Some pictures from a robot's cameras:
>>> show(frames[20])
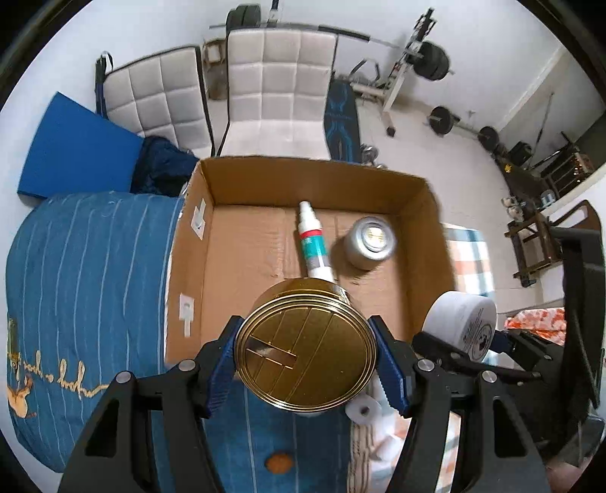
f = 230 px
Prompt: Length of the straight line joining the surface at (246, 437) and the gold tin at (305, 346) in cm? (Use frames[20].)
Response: 29.5

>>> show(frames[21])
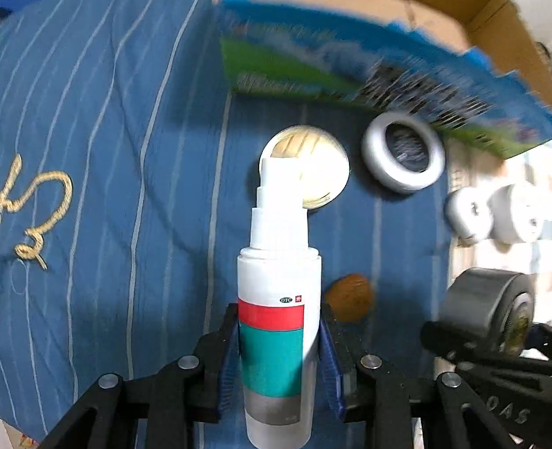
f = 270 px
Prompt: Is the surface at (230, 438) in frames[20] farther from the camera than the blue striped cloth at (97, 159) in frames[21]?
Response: Yes.

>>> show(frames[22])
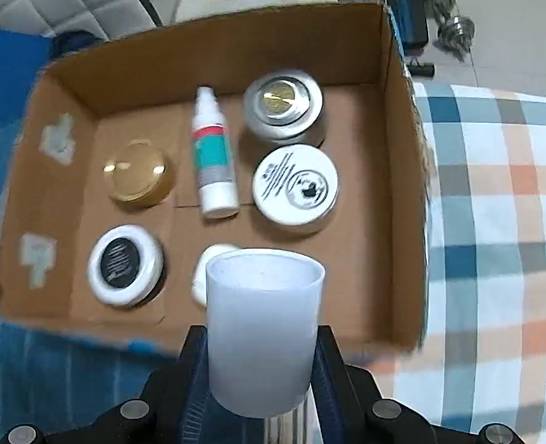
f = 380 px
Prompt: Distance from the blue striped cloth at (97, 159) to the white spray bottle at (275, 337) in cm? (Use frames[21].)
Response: 24.1

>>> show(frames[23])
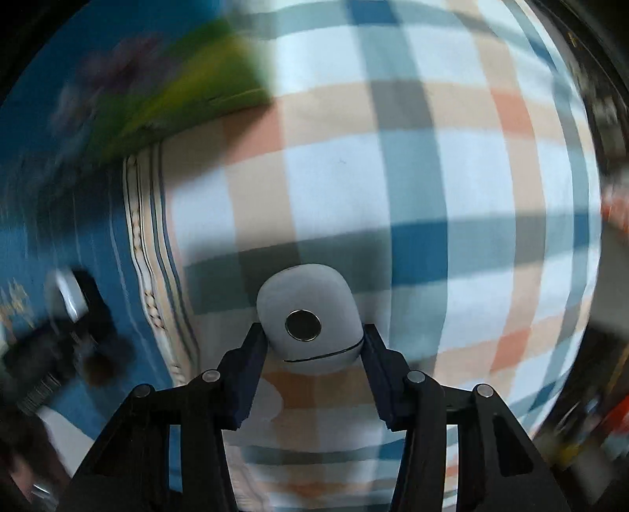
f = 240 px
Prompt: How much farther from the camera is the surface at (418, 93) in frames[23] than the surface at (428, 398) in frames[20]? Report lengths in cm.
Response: 3.5

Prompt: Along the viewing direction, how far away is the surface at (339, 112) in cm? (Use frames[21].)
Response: 24.1

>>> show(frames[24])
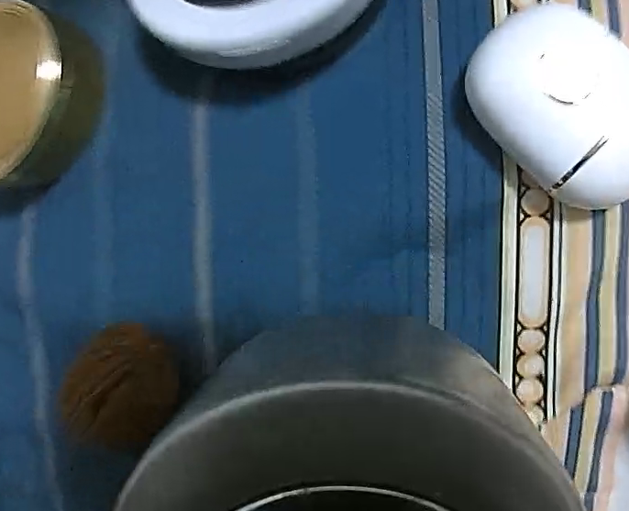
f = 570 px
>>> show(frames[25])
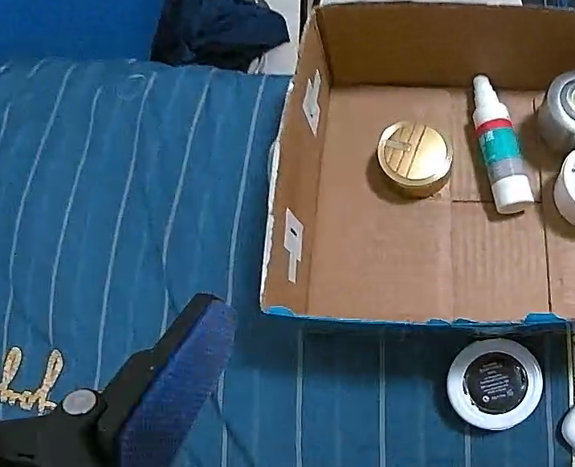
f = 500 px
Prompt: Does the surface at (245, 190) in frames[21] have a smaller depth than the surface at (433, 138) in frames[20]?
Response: Yes.

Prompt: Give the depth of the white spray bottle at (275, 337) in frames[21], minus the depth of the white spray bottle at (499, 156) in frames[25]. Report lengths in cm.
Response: -29.5

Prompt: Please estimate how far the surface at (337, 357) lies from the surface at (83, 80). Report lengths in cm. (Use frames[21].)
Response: 35.7

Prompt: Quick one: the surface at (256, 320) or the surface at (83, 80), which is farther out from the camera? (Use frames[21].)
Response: surface at (83, 80)

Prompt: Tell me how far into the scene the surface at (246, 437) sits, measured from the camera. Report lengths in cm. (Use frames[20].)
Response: 25.9

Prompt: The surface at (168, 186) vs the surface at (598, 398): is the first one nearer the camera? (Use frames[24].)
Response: No.

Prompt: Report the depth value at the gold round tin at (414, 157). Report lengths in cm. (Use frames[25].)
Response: 40.2

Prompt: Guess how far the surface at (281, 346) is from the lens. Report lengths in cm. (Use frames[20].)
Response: 9.3

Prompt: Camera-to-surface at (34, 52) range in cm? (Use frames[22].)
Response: 73.5

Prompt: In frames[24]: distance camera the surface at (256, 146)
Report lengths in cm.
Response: 19.4

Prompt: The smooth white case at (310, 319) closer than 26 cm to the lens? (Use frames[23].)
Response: Yes.

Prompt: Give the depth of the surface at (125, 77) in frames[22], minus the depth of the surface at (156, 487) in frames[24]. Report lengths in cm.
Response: 27.6

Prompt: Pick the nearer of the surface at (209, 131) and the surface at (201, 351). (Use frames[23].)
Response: surface at (209, 131)

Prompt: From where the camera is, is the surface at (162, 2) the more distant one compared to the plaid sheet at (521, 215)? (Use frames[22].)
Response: Yes.

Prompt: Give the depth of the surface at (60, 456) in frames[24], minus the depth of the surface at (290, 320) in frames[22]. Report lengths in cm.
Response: 12.2

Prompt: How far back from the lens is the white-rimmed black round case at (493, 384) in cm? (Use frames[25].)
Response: 34.2

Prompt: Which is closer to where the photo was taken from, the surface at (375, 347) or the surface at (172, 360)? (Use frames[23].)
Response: surface at (375, 347)

